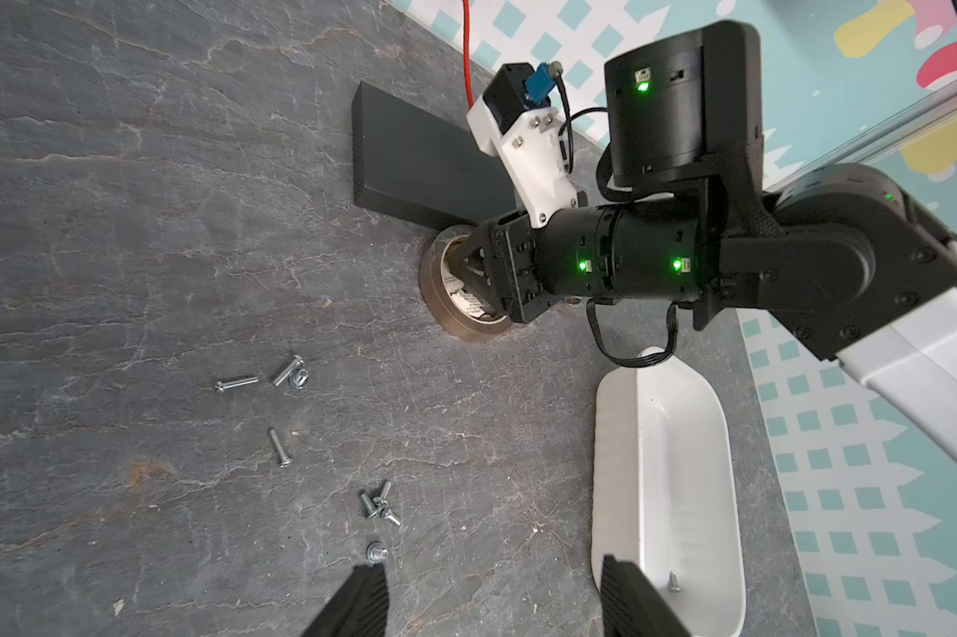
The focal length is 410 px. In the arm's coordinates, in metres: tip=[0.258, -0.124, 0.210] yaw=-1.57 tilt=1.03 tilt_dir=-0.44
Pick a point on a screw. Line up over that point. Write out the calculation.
Screw: at (284, 456)
Spot straight below the gripper: (295, 567)
Error right in the image ≈ -0.018 m
Error up in the image ≈ 0.058 m
Image right, in the arm's axes = (cos(yaw), sin(yaw)) = (cos(-1.57), sin(-1.57)) = (0.001, -1.000)
Image up, in the arm's axes = (-sin(yaw), cos(yaw)) = (1.000, 0.001)
Move = error right × image right + error up × image up = -0.018 × (0.001, -1.000) + 0.058 × (1.000, 0.001) = (0.058, 0.018) m
New position = tip + move = (0.258, -0.124) + (0.058, 0.018) = (0.316, -0.106) m
Distance to move = √(0.058² + 0.018²) = 0.061 m
Lined up already (within 0.02 m)? 0.061 ≥ 0.02, so no
